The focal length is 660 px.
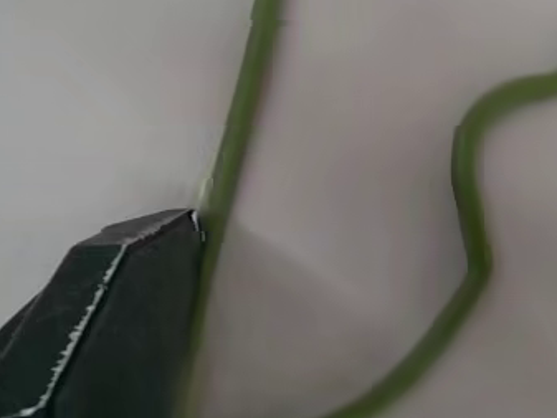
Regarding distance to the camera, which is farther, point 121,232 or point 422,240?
point 422,240

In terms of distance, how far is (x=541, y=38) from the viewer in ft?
0.395

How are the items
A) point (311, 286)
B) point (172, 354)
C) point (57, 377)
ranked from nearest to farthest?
point (57, 377)
point (172, 354)
point (311, 286)

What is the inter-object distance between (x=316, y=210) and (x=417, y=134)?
2.4 cm

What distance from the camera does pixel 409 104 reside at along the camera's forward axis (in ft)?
0.396

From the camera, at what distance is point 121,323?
71 mm

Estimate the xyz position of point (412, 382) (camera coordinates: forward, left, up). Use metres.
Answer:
(0.118, -0.025, -0.032)

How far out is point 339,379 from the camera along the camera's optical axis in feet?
0.389

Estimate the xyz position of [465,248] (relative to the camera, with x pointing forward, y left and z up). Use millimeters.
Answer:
(119, -35, -7)

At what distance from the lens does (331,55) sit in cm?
12.1

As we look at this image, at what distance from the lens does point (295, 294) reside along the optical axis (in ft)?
0.390

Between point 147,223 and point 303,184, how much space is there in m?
0.035

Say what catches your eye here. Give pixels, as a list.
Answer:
- bent green wire (468,195)

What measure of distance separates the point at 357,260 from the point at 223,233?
2.5 cm

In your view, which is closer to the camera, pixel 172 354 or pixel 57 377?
pixel 57 377

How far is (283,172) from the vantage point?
12.0cm

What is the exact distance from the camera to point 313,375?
0.388 ft

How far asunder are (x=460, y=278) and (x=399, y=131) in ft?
0.098
